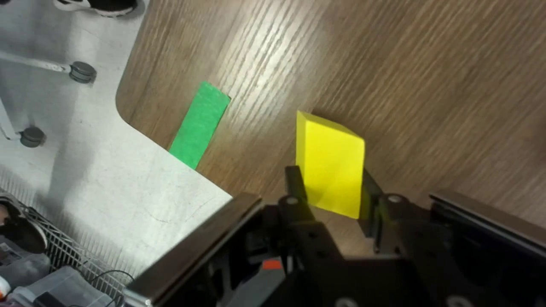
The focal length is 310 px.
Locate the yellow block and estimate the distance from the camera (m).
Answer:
[335,164], 0.153 m

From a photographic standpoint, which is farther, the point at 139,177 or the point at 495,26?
the point at 139,177

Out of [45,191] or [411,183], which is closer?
[411,183]

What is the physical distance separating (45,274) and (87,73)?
76.4cm

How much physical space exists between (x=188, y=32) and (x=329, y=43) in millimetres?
93

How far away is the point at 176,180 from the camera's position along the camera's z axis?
41.64 inches

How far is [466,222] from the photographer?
0.109m

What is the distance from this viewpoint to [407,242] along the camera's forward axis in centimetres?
9.3

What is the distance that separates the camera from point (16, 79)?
1142 millimetres

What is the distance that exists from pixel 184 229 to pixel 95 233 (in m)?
0.393

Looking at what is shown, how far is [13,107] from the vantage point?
3.870 ft

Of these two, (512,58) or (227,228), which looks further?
(512,58)

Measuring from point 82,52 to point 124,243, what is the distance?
2.253 feet

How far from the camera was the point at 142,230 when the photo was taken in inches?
44.87

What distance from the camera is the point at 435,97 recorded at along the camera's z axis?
0.174 m

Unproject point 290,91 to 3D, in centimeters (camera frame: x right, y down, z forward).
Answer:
(1.0, -4.0, 19.6)

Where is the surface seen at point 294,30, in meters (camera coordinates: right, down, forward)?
(0.012, -0.074, 0.188)

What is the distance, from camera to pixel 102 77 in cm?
103.5
